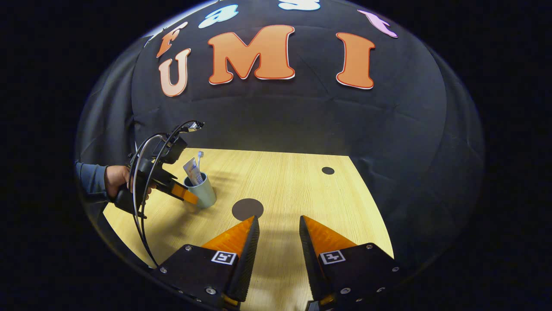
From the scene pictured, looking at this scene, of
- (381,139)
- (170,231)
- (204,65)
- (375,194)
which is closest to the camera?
(170,231)

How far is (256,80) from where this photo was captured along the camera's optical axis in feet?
1.303

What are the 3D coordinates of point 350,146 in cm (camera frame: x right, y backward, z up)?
(29.7, -50.6, 5.9)

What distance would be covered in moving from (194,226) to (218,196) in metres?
0.133

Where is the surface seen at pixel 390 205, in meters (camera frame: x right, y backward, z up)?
(0.565, -0.480, -0.261)

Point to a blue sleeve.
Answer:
(88,181)

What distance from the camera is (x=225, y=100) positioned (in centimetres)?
46.6

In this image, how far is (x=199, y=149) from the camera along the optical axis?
664mm

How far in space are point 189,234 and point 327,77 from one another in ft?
2.081

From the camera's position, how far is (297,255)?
0.705 feet

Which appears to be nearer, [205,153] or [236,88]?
[236,88]

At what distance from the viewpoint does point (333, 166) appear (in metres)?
0.500

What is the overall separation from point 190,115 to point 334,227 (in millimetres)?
724

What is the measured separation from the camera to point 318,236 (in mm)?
97

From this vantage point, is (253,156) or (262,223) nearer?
(262,223)

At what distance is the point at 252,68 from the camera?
364mm

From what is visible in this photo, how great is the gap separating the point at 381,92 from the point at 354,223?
18.87 inches

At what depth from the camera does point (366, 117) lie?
40.6 centimetres
